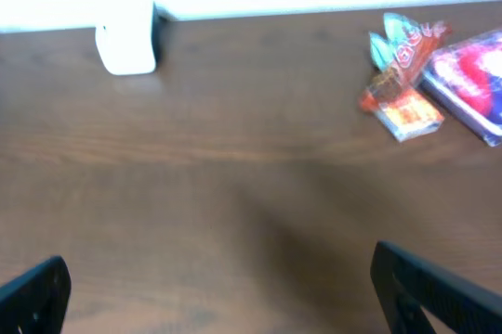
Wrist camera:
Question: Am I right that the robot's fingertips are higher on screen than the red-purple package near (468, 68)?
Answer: No.

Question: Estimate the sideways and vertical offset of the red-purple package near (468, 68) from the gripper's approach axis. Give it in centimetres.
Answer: Right 30.6 centimetres / up 2.9 centimetres.

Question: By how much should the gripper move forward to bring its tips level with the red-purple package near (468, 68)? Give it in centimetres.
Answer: 30.4 centimetres.

